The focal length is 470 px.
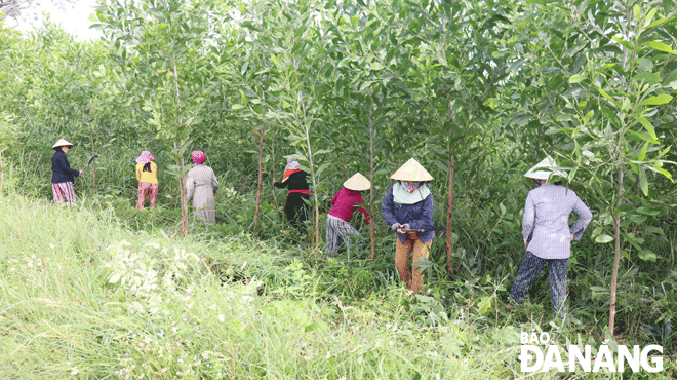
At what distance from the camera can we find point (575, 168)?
10.7ft

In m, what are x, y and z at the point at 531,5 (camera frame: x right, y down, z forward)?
(1.63, -1.55, 3.95)

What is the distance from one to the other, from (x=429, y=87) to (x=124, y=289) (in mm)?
3298

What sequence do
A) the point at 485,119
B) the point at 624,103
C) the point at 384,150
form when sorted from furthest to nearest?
the point at 384,150, the point at 485,119, the point at 624,103

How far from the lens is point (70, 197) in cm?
830

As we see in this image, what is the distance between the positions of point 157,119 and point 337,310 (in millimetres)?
2978

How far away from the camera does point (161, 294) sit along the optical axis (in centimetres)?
387

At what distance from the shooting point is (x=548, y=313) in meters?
4.69

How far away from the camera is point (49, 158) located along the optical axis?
10234 mm

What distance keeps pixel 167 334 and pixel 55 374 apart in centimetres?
69

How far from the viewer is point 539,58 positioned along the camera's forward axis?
4000mm

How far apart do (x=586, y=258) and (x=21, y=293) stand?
5438 mm

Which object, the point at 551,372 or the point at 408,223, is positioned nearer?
the point at 551,372

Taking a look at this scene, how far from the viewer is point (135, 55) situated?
573cm

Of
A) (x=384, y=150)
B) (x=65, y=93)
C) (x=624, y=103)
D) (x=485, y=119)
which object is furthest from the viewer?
(x=65, y=93)

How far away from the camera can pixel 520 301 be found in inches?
187

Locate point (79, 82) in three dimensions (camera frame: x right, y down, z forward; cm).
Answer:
(-457, -189, 829)

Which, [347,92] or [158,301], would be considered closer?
[158,301]

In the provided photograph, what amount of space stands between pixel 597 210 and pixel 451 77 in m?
2.00

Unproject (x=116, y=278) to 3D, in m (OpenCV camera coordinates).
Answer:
(-1.68, 0.67, 3.56)

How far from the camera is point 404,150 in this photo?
560 centimetres

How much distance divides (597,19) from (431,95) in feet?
5.12

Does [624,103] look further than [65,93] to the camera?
No
